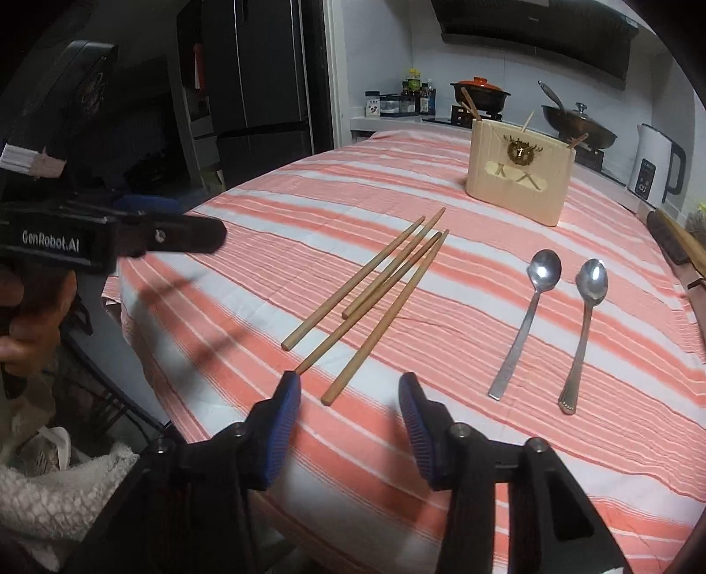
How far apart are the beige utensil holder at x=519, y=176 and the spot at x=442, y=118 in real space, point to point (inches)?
I'd say 32.2 in.
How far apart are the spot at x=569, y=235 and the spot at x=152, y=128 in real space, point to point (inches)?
I'd say 193.0 in.
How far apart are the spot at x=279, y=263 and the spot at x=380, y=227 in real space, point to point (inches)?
I'd say 4.8 in.
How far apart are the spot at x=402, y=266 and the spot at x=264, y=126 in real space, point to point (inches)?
I'd say 48.2 in.
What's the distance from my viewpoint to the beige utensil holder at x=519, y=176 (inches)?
Somewhere near 11.7 in.
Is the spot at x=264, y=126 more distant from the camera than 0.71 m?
Yes
